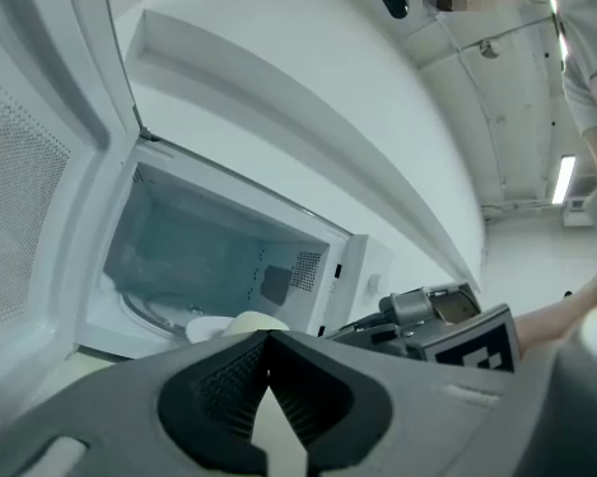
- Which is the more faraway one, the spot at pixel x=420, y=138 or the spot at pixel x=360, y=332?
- The spot at pixel x=420, y=138
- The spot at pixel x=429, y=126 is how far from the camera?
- About 125.9 cm
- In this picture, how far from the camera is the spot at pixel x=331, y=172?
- About 79.5 cm
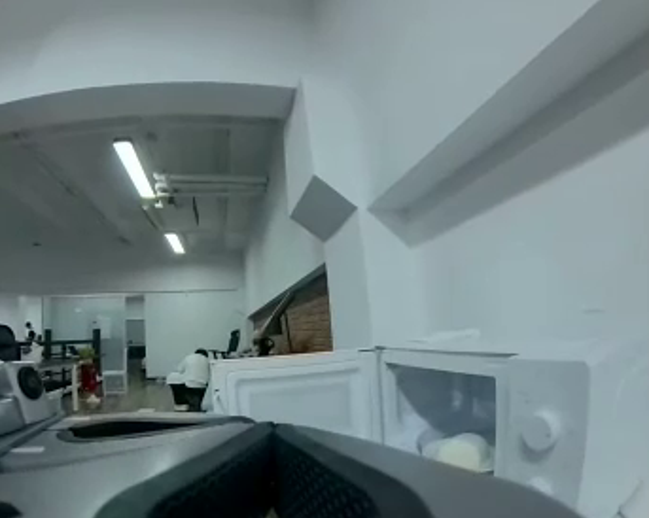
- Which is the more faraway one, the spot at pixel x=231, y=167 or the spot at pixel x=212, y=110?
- The spot at pixel x=231, y=167
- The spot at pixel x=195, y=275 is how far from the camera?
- About 483.0 cm
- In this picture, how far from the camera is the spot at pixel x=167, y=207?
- About 355.6 cm
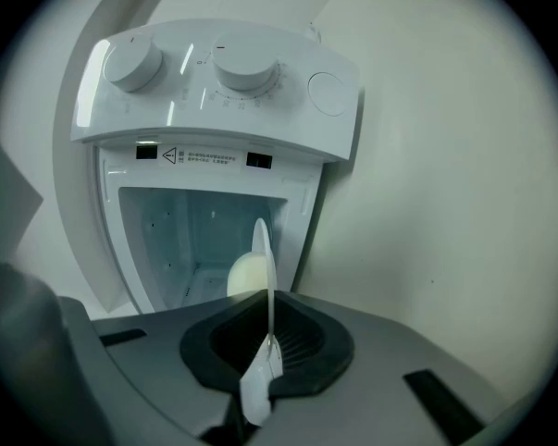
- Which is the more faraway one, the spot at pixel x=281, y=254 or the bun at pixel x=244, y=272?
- The spot at pixel x=281, y=254
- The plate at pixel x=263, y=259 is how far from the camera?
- About 12.3 cm
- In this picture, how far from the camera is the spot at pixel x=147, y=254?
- About 14.8 cm
